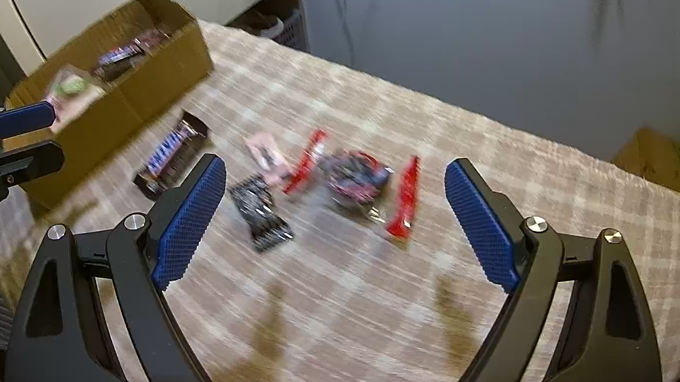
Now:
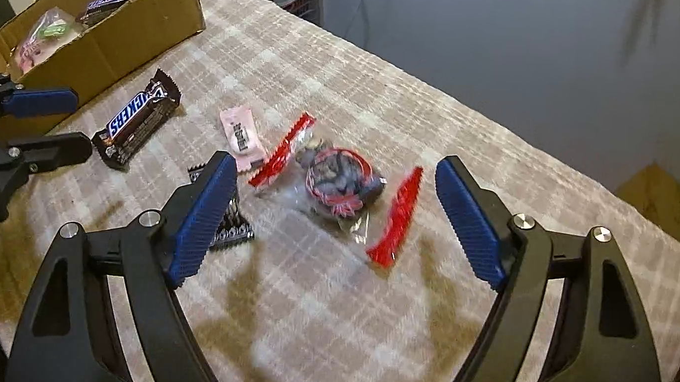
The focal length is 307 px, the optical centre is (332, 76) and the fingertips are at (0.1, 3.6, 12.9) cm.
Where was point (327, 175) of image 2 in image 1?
[345, 173]
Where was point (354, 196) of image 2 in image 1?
[369, 185]
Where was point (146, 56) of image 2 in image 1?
[166, 101]
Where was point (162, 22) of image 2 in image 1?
[179, 70]
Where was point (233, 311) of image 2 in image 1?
[285, 299]
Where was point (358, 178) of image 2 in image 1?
[370, 171]
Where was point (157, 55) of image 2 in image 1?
[175, 98]
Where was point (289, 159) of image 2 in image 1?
[312, 168]
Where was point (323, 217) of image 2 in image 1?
[346, 208]
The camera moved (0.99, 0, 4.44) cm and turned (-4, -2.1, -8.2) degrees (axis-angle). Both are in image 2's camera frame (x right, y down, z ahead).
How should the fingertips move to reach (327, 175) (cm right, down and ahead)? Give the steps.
Match in image 1: (345, 173)
Lens distortion: small
Without the rotation = (345, 173) rotated by (4, 2.1, 8.2) degrees = (344, 152)
Disparity in y = 152 − 175 = -23 px
Pixels from centre = 152 − 76 = 76 px
Depth = (focal length × move down − pixels from centre × move ahead) ÷ disparity = (307 × 0 − 76 × 4.44) ÷ (-23) = (0 − 337.44) ÷ (-23) = -337.44 ÷ (-23) = 14.7 cm
Right of the camera ≈ -0.3 cm
Down from the camera ≈ 4.9 cm
From the fingertips = (right, down, depth) − fingertips = (-0.3, 4.9, 14.7) − (0.1, 3.6, 12.9) = (-0.4, 1.3, 1.8) cm
If I closed now, would that point be between the fingertips? maybe
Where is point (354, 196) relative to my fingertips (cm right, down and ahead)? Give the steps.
Match in image 1: (369, 185)
Lens distortion: small
Without the rotation = (369, 185) rotated by (4, 2.1, 8.2) degrees = (365, 167)
Disparity in y = 167 − 196 = -29 px
Pixels from centre = 167 − 76 = 91 px
Depth = (focal length × move down − pixels from centre × move ahead) ÷ disparity = (307 × 0 − 91 × 4.44) ÷ (-29) = (0 − 404.04) ÷ (-29) = -404.04 ÷ (-29) = 13.9 cm
Right of the camera ≈ 1.0 cm
Down from the camera ≈ 5.7 cm
From the fingertips = (right, down, depth) − fingertips = (1.0, 5.7, 13.9) − (0.1, 3.6, 12.9) = (0.9, 2.1, 1.0) cm
If I closed now, would that point be between the fingertips? no
